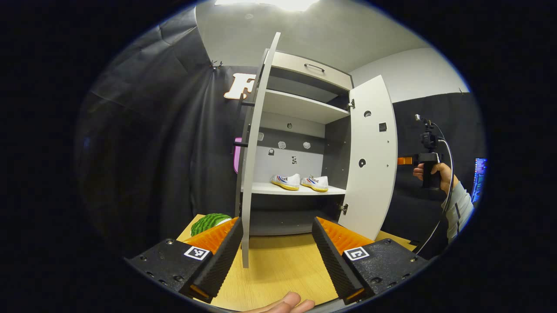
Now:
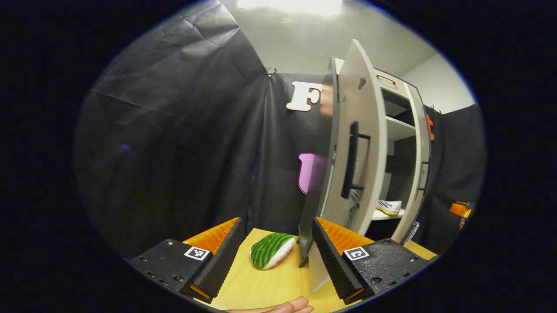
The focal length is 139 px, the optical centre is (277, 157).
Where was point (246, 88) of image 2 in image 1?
[188, 80]
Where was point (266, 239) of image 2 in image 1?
[203, 219]
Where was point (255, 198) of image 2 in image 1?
[196, 184]
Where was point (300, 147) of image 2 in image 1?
[234, 132]
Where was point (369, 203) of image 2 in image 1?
[244, 156]
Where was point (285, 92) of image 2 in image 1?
[225, 83]
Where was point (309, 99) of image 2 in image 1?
[246, 88]
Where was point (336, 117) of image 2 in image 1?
[250, 99]
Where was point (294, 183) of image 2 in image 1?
[230, 167]
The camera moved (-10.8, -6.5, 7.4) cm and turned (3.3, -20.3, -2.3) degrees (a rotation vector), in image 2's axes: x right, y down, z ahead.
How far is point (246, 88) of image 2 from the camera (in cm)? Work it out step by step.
In image 1: (188, 80)
Lens distortion: too large to triangulate
Depth by eye ≈ 69.7 cm
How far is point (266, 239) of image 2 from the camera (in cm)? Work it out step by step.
In image 1: (203, 219)
Lens distortion: too large to triangulate
Depth by eye ≈ 50.2 cm
